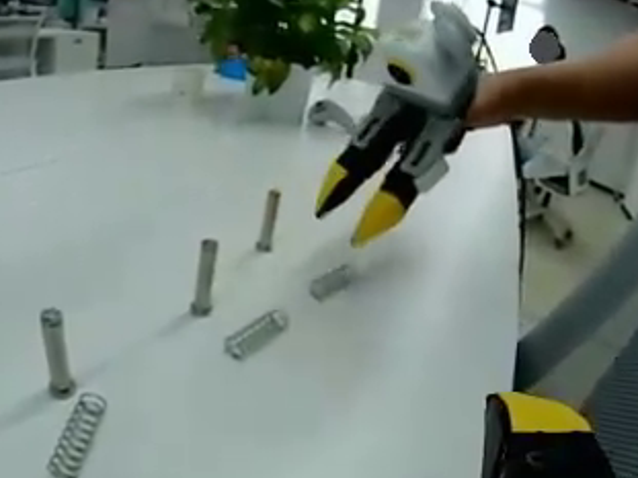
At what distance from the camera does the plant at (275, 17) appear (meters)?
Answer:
Roughly 0.77 meters.
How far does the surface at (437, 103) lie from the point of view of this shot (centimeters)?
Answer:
Roughly 32 centimeters.
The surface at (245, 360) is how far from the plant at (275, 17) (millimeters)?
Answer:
Roughly 709 millimeters.
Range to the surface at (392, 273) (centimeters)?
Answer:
Roughly 42 centimeters.
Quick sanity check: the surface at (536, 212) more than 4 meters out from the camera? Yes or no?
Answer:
No.
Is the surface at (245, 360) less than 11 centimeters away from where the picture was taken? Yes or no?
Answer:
No.
